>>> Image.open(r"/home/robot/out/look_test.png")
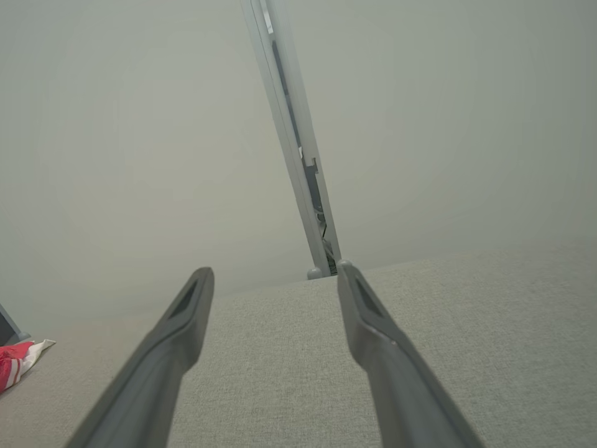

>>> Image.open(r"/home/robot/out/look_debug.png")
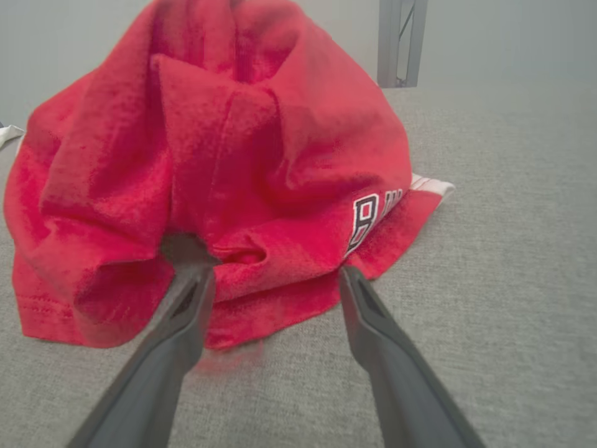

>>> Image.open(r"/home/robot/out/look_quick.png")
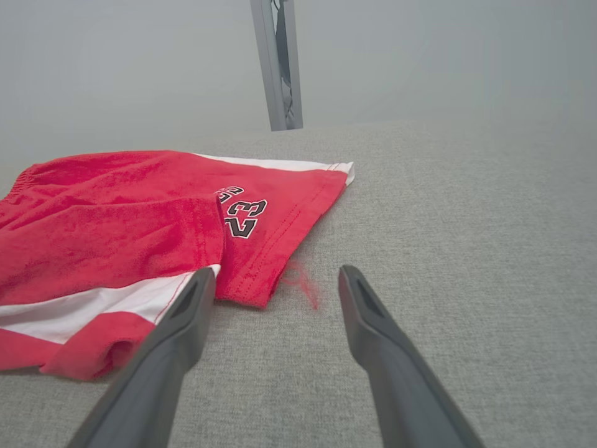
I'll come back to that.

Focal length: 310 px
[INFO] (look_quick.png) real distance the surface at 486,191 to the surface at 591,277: 9 centimetres.
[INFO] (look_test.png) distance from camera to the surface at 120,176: 69 centimetres.
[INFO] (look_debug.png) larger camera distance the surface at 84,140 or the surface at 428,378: The surface at 84,140.
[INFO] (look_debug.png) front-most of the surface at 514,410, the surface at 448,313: The surface at 514,410.
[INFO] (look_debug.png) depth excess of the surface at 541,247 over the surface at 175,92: 4 centimetres.
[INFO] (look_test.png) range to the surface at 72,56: 59 centimetres.
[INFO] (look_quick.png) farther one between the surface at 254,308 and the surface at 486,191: The surface at 486,191.
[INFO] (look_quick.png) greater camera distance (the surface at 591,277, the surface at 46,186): The surface at 46,186.
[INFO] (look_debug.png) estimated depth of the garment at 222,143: 10 centimetres.
